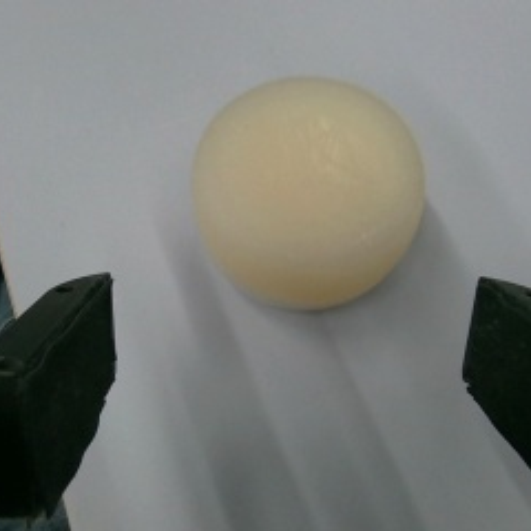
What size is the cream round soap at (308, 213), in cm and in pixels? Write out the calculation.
Actual span ~ 6.8 cm
Edge pixels: (308, 78), (308, 308)
Span in pixels = 308 - 78 = 230 px
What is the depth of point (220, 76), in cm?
18.5
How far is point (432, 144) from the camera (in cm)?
16.6
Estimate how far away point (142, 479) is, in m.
0.133
